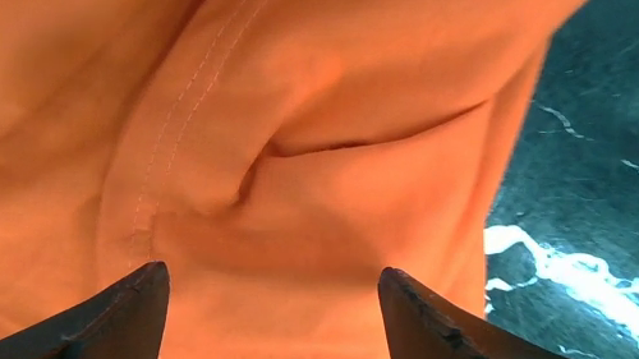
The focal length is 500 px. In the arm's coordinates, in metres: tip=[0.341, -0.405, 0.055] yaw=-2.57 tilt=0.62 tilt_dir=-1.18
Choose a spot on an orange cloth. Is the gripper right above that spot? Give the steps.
Orange cloth: at (269, 100)
Spot straight below the gripper: (267, 261)
Error right in the picture ≈ -0.001 m
Error up in the picture ≈ 0.053 m
Picture right, in the arm's axes = (cos(yaw), sin(yaw)) = (cos(-2.57), sin(-2.57)) = (-0.841, -0.541)
Picture up, in the arm's axes = (-sin(yaw), cos(yaw)) = (0.541, -0.841)
Move = error right × picture right + error up × picture up = -0.001 × (-0.841, -0.541) + 0.053 × (0.541, -0.841) = (0.030, -0.044) m
Goal = tip + move = (0.341, -0.405) + (0.030, -0.044) = (0.371, -0.449) m
Distance to move = √(0.030² + (-0.044)²) = 0.053 m
Lined up (within 0.02 m)? 0.053 ≥ 0.02, so no
